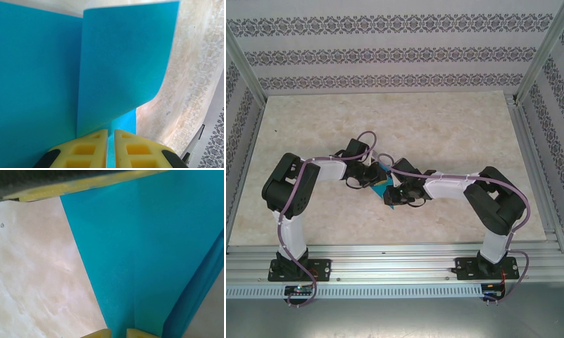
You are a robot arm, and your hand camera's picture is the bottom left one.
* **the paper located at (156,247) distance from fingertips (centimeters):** 4.8
